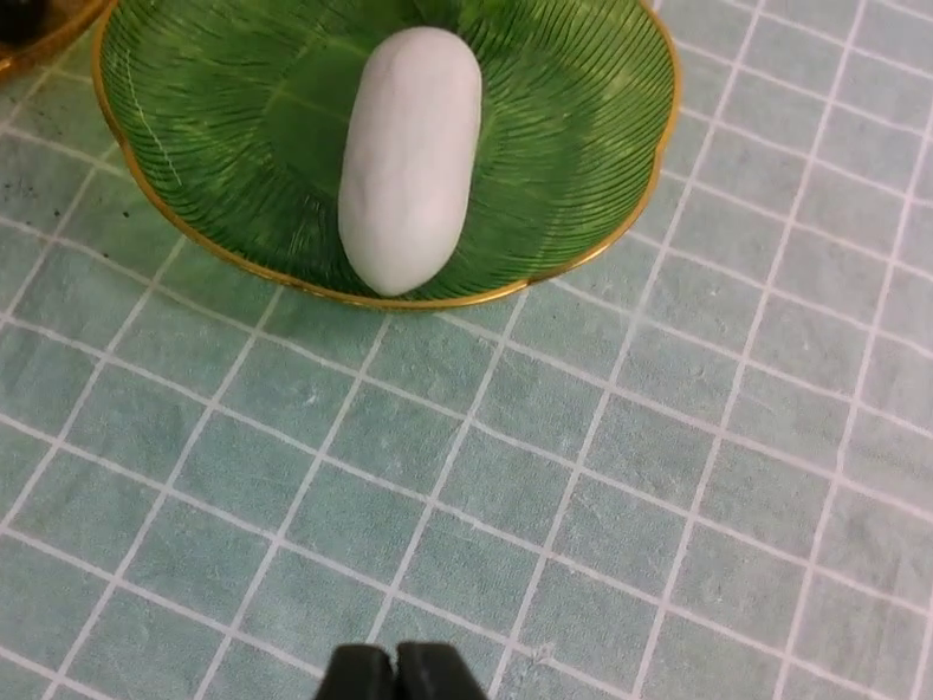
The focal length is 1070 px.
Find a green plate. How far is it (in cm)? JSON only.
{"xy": [227, 75], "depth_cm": 49.9}
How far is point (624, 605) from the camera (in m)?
0.41
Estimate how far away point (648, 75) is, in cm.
47.8
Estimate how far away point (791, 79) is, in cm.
52.4
